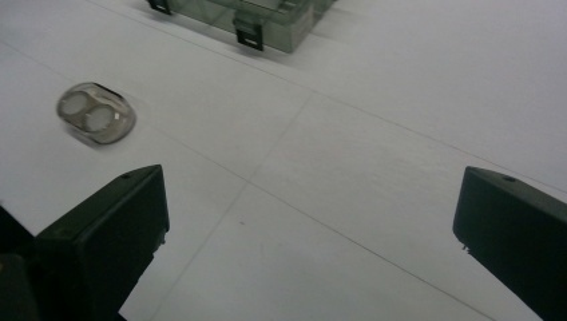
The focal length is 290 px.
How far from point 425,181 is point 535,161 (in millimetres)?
74

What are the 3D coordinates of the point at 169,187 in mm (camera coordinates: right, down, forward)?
(-81, 19, 207)

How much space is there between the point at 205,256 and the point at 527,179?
0.694ft

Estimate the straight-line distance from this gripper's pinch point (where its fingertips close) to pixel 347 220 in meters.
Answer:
0.083

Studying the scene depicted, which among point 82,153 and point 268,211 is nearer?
point 268,211

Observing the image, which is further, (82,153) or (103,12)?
(103,12)

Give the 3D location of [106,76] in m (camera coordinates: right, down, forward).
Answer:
(-0.164, -0.079, 0.269)

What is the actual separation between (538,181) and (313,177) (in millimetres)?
143

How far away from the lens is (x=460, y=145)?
0.658ft

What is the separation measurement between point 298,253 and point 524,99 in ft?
0.660

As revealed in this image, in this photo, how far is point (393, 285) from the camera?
0.164 m

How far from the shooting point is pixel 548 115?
0.205m

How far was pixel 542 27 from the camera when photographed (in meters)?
0.245

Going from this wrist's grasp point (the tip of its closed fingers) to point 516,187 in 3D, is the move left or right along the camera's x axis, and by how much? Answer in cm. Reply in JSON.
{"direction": "right", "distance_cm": 5.1}

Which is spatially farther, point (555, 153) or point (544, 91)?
point (544, 91)

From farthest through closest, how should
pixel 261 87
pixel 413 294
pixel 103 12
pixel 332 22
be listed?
pixel 103 12
pixel 332 22
pixel 261 87
pixel 413 294

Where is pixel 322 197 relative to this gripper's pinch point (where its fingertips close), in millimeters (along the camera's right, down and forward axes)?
(18, 16, 80)

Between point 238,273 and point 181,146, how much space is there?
4.18 inches

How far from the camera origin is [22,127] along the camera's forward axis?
249 millimetres

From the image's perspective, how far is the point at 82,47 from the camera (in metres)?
0.293

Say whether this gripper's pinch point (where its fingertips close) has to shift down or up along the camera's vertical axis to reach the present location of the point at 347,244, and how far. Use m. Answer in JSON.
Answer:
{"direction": "down", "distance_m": 0.042}

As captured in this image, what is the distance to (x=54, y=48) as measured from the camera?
29.7 cm

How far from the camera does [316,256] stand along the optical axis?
0.575ft

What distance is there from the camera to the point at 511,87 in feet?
0.719

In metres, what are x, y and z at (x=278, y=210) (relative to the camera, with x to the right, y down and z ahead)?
(-0.002, 0.032, 0.191)

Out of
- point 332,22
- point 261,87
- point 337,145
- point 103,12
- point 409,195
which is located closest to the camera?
point 409,195

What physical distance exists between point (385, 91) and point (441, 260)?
128 millimetres
